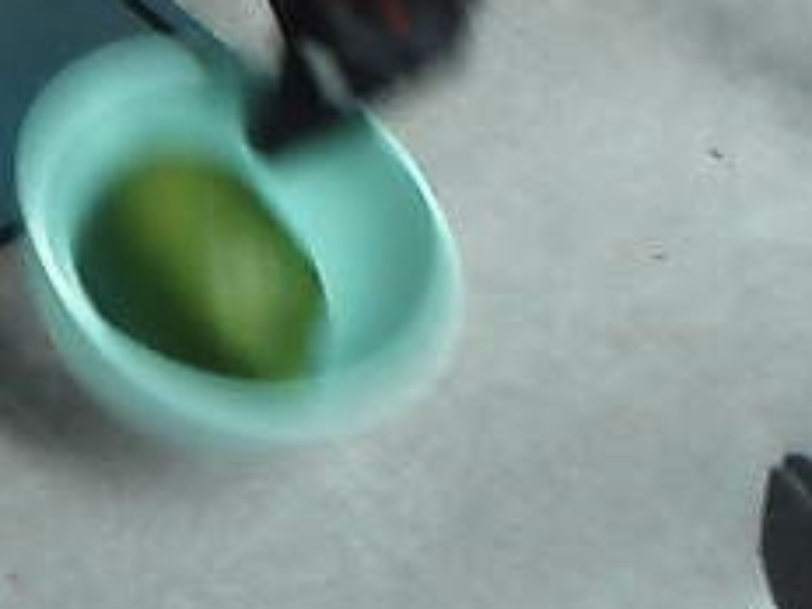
open gripper how much for the avocado located at (204, 271), in centimetres?
Answer: That'd be about 7.6 centimetres.
Estimate depth: the avocado located at (204, 271). In centimetres, please.
Answer: Maybe 45.8 centimetres.
